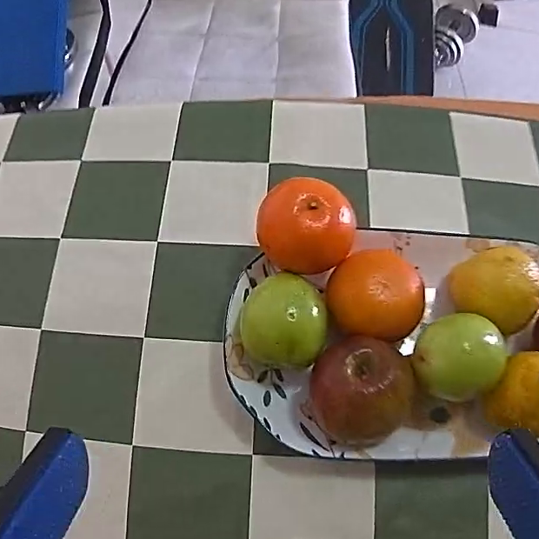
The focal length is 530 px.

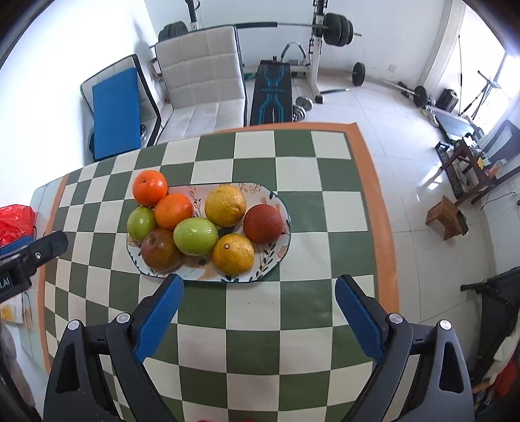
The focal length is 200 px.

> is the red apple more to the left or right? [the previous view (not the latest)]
right
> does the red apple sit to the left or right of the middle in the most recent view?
left
